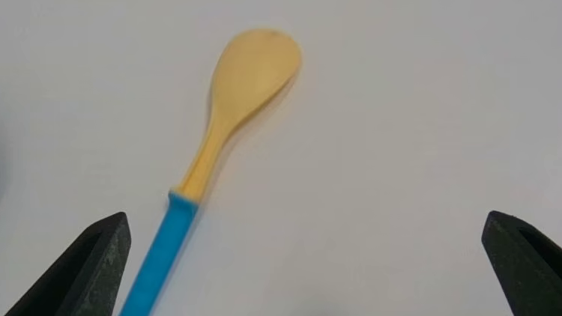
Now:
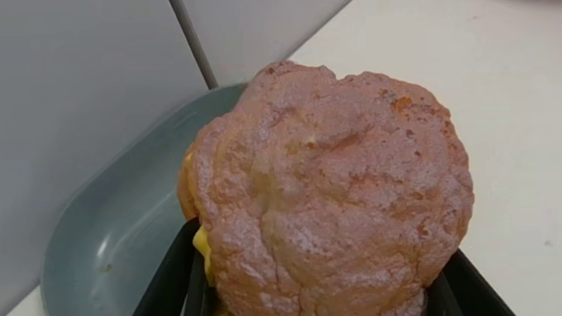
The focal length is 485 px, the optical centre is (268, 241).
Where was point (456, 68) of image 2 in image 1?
[31, 1]
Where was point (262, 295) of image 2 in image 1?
out of view
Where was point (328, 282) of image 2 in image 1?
out of view
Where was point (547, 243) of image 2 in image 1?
[78, 118]
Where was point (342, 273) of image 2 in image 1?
out of view
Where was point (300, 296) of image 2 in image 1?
out of view
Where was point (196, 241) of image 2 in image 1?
out of view
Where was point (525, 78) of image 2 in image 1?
out of view
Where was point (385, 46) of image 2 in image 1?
out of view
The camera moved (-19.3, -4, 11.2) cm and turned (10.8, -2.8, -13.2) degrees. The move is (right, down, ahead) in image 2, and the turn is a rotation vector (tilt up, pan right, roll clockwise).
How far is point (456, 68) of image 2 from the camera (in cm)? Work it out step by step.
Match in image 1: (31, 1)
Lens distortion: small
With the camera's turn undone = (31, 1) rotated by (-10.8, 2.8, 13.2) degrees = (121, 70)
Disparity in x = 121 − 456 = -335 px
Pixels from centre = 121 − 268 = -147 px
Depth = (focal length × move right − pixels from centre × move ahead) ÷ disparity = (485 × (-19.3) − (-147) × 11.2) ÷ (-335) = (-9360.5 − (-1646.4)) ÷ (-335) = -7714.1 ÷ (-335) = 23.0 cm
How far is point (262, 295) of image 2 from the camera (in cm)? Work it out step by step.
Match in image 1: out of view, so can't triangulate
Depth ≈ 10.3 cm
